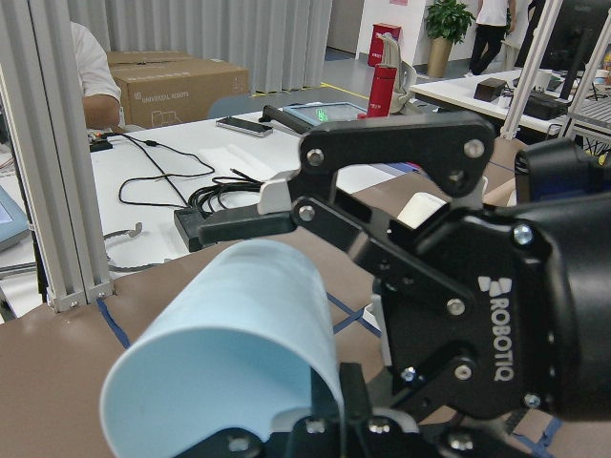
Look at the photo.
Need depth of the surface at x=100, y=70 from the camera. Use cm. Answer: 141 centimeters from the camera.
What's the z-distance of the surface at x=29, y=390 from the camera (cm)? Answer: 42 centimeters or so.
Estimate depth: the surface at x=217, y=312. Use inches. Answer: Its depth is about 5 inches.
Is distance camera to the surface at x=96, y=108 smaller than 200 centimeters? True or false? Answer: true
